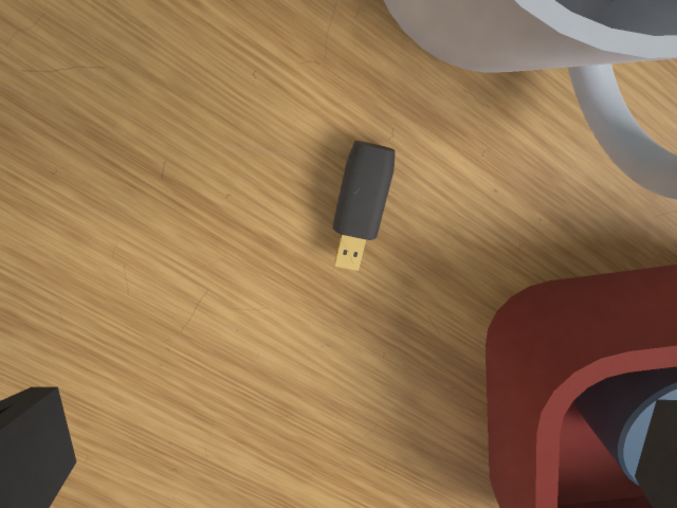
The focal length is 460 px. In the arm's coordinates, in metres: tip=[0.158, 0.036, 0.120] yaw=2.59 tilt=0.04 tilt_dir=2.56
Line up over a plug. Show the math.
Plug: at (362, 200)
Going straight down, the gripper lands at: (342, 260)
Offset right in the image ≈ 0.006 m
Offset up in the image ≈ 0.025 m
Image right, in the arm's axes = (cos(yaw), sin(yaw)) = (cos(2.59), sin(2.59)) = (-0.852, 0.524)
Image up, in the arm's axes = (-sin(yaw), cos(yaw)) = (-0.524, -0.852)
Move = offset right × image right + offset up × image up = 0.006 × (-0.852, 0.524) + 0.025 × (-0.524, -0.852) = (-0.018, -0.018) m
Goal = tip + move = (0.158, 0.036) + (-0.018, -0.018) = (0.140, 0.018) m
Distance to move = √((-0.018)² + (-0.018)²) = 0.025 m
Already lined up (within 0.02 m)? 0.025 ≥ 0.02, so no
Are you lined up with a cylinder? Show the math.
Cylinder: at (626, 411)
Going straight down, the gripper lands at: (342, 260)
Offset right in the image ≈ 0.090 m
Offset up in the image ≈ -0.040 m
Image right, in the arm's axes = (cos(yaw), sin(yaw)) = (cos(2.59), sin(2.59)) = (-0.852, 0.524)
Image up, in the arm's axes = (-sin(yaw), cos(yaw)) = (-0.524, -0.852)
Move = offset right × image right + offset up × image up = 0.090 × (-0.852, 0.524) + (-0.040) × (-0.524, -0.852) = (-0.056, 0.081) m
Goal = tip + move = (0.158, 0.036) + (-0.056, 0.081) = (0.102, 0.117) m
Distance to move = √((-0.056)² + 0.081²) = 0.098 m
Lined up (within 0.02 m)? 0.098 ≥ 0.02, so no
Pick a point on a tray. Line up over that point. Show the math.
Tray: at (554, 366)
Going straight down, the gripper lands at: (342, 260)
Offset right in the image ≈ 0.060 m
Offset up in the image ≈ -0.017 m
Image right, in the arm's axes = (cos(yaw), sin(yaw)) = (cos(2.59), sin(2.59)) = (-0.852, 0.524)
Image up, in the arm's axes = (-sin(yaw), cos(yaw)) = (-0.524, -0.852)
Move = offset right × image right + offset up × image up = 0.060 × (-0.852, 0.524) + (-0.017) × (-0.524, -0.852) = (-0.042, 0.046) m
Goal = tip + move = (0.158, 0.036) + (-0.042, 0.046) = (0.116, 0.082) m
Distance to move = √((-0.042)² + 0.046²) = 0.062 m
Already lined up (within 0.02 m)? 0.062 ≥ 0.02, so no
